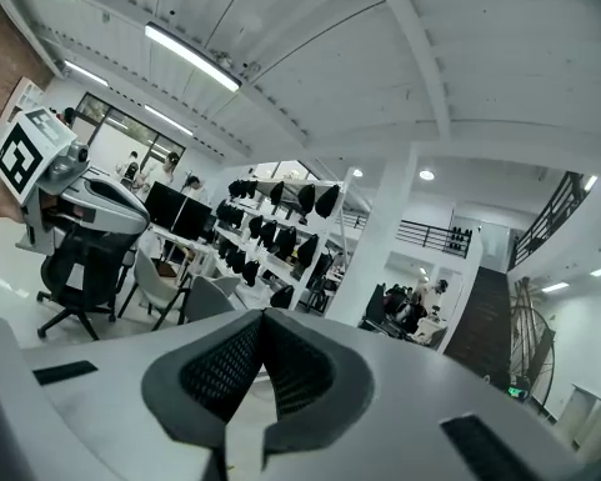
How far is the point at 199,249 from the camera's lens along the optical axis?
2164 mm

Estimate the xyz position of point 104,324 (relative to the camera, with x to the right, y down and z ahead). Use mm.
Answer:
(-1603, 788, 1030)

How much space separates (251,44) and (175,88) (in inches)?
91.38

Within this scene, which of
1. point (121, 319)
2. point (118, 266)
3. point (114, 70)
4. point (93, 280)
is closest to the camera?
point (93, 280)

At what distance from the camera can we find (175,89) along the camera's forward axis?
2454 mm

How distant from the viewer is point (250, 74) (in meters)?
1.794

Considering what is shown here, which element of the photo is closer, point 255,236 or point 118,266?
point 118,266

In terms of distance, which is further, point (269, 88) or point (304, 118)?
point (304, 118)

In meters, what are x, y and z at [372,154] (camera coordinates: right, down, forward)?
(0.927, -1.036, 2.180)

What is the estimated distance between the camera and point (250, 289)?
1963 millimetres

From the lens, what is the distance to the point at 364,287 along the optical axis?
1.708m

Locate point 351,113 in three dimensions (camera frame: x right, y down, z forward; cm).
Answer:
(67.3, -150.2, 199.1)

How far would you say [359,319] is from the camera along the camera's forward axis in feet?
5.790

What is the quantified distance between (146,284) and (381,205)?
83.19 inches

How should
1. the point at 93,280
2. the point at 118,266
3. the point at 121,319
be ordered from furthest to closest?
the point at 121,319 → the point at 118,266 → the point at 93,280

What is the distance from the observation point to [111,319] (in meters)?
1.106

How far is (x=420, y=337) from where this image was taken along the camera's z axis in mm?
2780

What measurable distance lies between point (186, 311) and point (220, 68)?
2401 millimetres

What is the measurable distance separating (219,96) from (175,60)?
0.940 m

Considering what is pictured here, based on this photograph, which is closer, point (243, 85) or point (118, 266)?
point (118, 266)

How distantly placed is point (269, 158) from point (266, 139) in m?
0.407

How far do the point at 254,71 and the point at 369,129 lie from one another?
5.283ft

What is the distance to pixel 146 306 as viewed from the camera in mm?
1617
